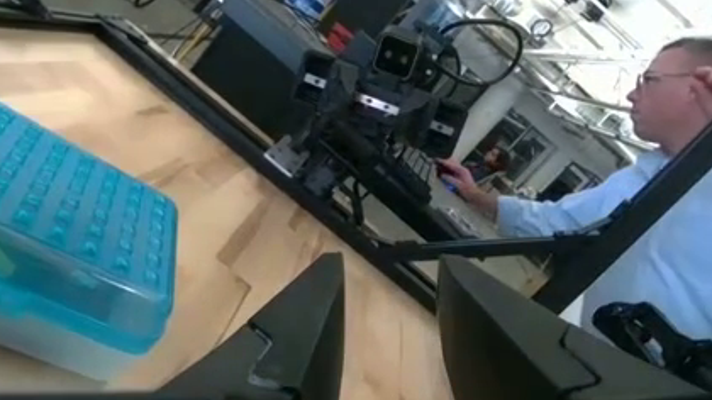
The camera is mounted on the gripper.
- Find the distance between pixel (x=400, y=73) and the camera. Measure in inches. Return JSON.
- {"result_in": 23.0}
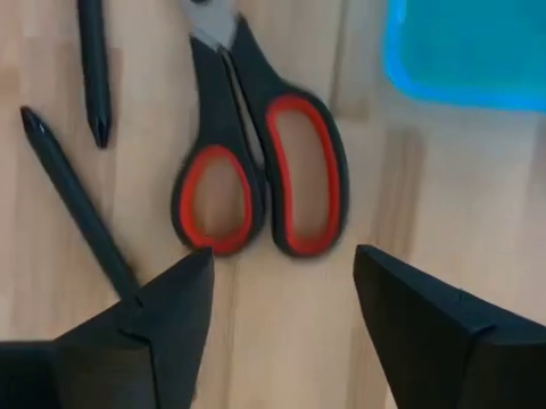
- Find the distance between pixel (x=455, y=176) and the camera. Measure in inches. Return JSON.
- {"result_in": 6.2}
